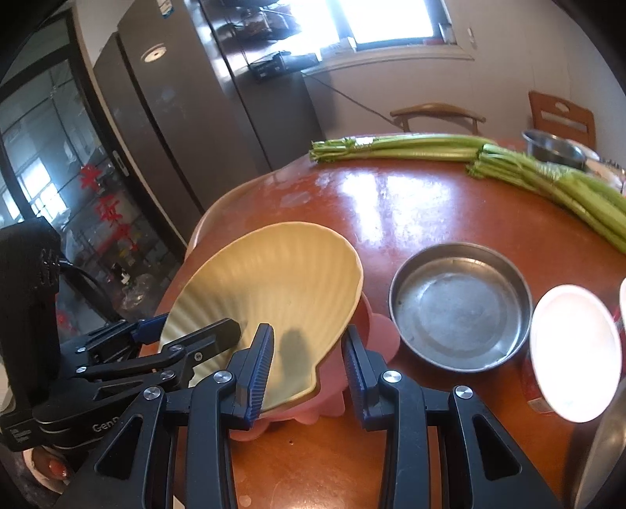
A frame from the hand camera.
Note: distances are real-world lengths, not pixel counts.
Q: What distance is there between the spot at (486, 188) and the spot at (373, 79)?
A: Approximately 1048 millimetres
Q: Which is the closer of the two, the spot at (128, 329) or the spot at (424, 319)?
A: The spot at (128, 329)
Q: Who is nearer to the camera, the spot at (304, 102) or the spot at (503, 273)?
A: The spot at (503, 273)
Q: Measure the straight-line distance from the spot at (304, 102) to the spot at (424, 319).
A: Approximately 1262 millimetres
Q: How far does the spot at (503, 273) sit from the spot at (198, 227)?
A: Approximately 622 millimetres
